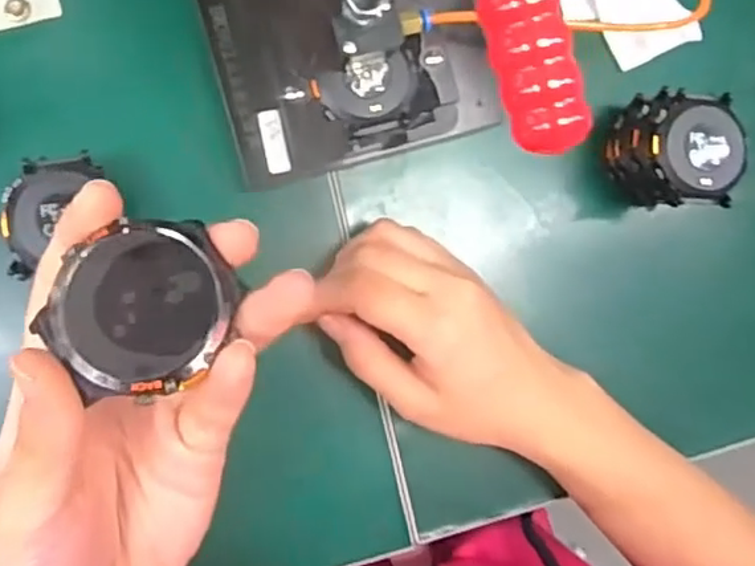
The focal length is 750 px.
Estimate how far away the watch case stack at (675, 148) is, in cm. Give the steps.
Edge pixels: (602, 151), (747, 151)
True size ~ 7.4 cm
Size in pixels = 747 - 602 = 145 px
Depth = focal length * true size / size in pixels = 750 * 7.4 / 145 = 38.3 cm
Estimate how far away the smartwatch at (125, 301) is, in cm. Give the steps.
Edge pixels: (35, 316), (236, 316)
True size ~ 5.5 cm
Size in pixels = 236 - 35 = 201 px
Depth = focal length * true size / size in pixels = 750 * 5.5 / 201 = 20.5 cm
